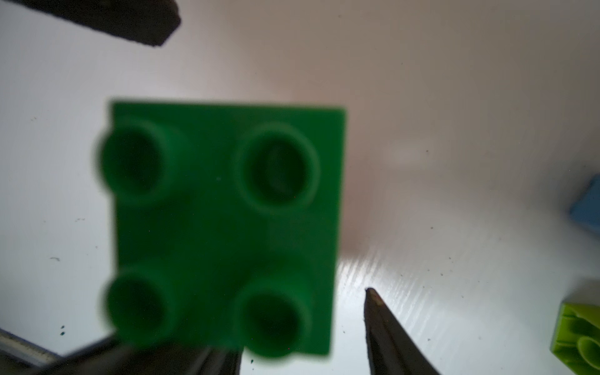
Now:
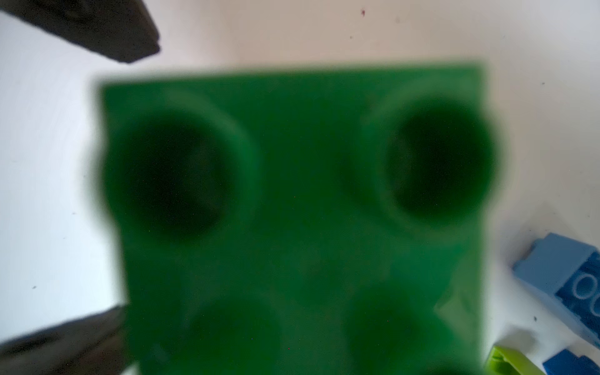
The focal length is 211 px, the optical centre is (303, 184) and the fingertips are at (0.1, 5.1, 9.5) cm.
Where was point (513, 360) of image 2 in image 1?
[588, 315]
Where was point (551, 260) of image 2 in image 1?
out of view
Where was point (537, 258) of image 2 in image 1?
[597, 195]
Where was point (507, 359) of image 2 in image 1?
[581, 315]
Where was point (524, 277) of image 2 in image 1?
[583, 219]
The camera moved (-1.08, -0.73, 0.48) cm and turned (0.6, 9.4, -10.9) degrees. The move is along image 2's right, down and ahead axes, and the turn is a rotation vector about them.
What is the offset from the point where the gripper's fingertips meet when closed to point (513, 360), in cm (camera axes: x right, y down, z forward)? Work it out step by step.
Match in image 1: (588, 315)
Lens distortion: small
Without the rotation = (588, 315) rotated by (-0.6, -9.4, 10.9) degrees = (486, 337)
Parallax in x = 486 - 513 = -27 px
Pixels from centre = 486 - 303 = 183 px
Depth = (focal length * move right - pixels from centre * move ahead) / parallax = (211 * (-1.08) - 183 * 0.48) / (-27) = (-227.88 - 87.84) / (-27) = -315.72 / (-27) = 11.7 cm
Right of the camera ≈ 11.7 cm
Down from the camera ≈ 9.2 cm
From the fingertips = (right, down, depth) - fingertips = (11.7, 9.2, 11.7) - (0.1, 5.1, 9.5) = (11.6, 4.1, 2.2) cm
Between the fingers? no
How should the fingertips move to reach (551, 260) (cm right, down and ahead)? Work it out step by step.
Match in image 1: out of view, so can't triangulate
Depth ≈ 10.9 cm
Right of the camera ≈ 12.9 cm
Down from the camera ≈ 3.7 cm
From the fingertips = (right, down, depth) - fingertips = (12.9, 3.7, 10.9) - (0.1, 5.1, 9.5) = (12.8, -1.4, 1.4) cm
Between the fingers? no
